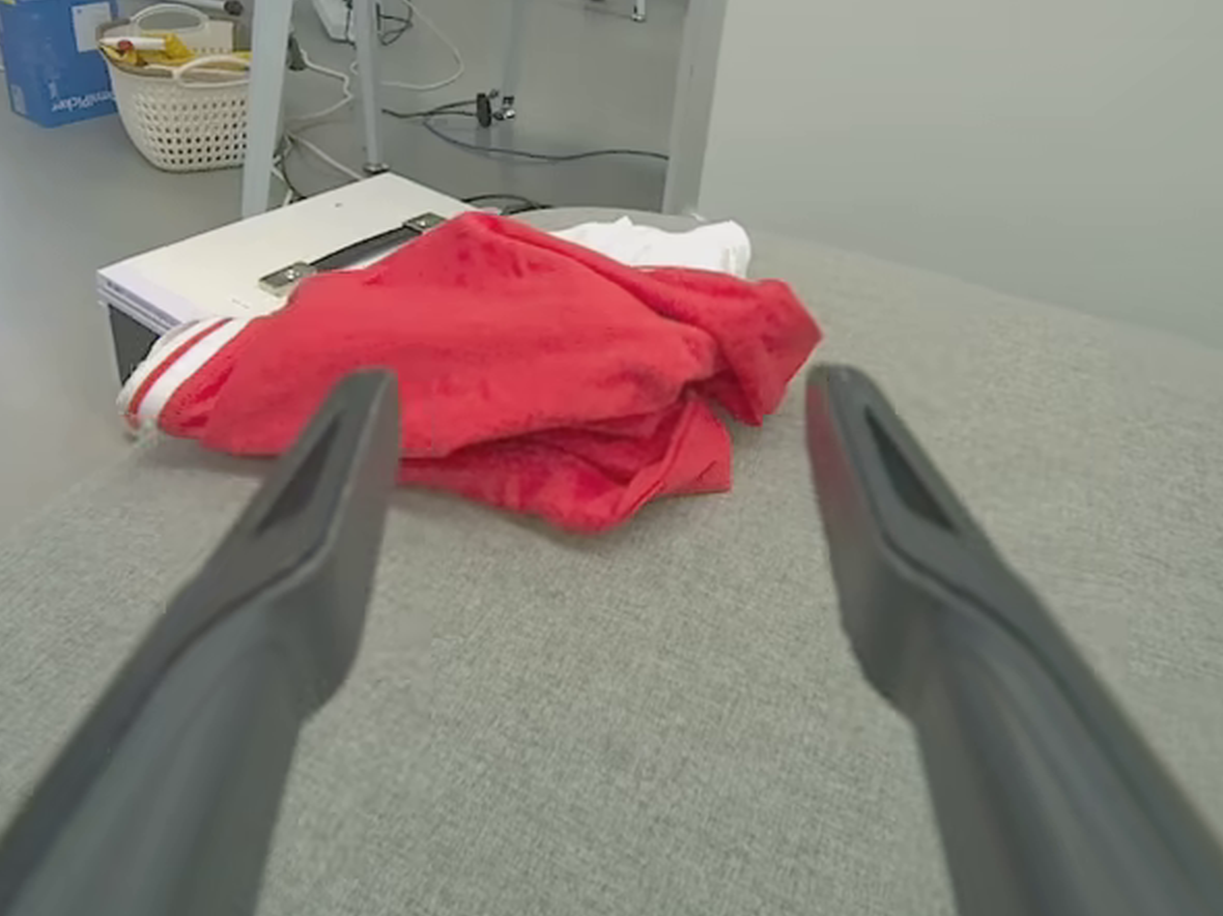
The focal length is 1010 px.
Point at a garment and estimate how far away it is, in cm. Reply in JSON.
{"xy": [569, 357], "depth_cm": 30.9}
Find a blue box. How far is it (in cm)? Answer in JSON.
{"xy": [52, 15], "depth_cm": 150.3}
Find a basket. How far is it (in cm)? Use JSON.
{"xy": [181, 102], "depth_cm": 138.5}
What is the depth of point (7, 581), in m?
0.307
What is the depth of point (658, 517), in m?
0.323
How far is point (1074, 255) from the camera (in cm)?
69.8
